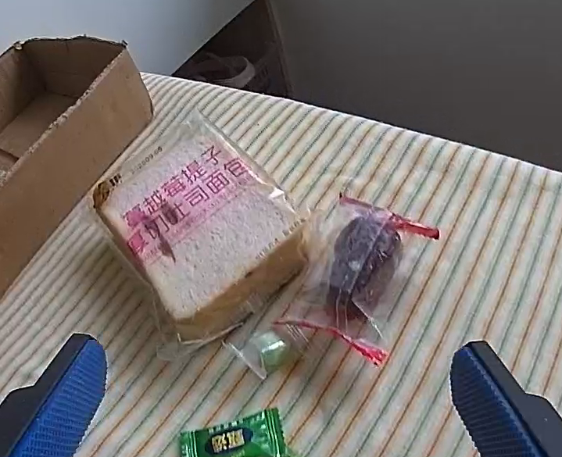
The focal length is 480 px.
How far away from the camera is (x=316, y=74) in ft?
2.810

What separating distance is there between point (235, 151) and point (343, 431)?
150 millimetres

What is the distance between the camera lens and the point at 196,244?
0.227 meters

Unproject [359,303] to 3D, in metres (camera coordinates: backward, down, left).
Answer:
(-0.202, 0.032, -0.033)

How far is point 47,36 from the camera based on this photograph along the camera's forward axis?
0.443 metres

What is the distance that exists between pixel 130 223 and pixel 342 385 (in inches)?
5.24

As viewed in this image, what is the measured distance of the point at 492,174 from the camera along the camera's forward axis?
256 mm

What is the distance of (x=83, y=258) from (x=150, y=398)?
0.351 ft

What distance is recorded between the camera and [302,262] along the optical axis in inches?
9.41

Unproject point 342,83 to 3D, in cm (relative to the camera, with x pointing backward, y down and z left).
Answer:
(-84.1, -26.3, -11.3)

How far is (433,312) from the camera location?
219 mm

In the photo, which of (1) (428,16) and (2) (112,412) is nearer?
(2) (112,412)

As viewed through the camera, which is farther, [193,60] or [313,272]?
[193,60]

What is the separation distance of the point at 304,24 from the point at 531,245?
667 mm

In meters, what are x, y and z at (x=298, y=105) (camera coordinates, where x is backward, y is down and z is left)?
(-0.324, -0.085, -0.012)

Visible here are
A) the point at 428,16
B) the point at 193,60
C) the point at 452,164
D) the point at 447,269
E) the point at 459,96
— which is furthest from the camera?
the point at 193,60

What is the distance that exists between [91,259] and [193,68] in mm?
606

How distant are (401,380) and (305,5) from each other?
70.1 cm

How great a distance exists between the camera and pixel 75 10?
0.461 m

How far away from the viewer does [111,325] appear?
25.0 cm

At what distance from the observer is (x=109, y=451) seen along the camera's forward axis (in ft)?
0.671

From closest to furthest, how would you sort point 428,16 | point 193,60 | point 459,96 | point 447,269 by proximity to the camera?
point 447,269 < point 428,16 < point 459,96 < point 193,60

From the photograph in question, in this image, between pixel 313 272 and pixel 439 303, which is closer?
pixel 439 303
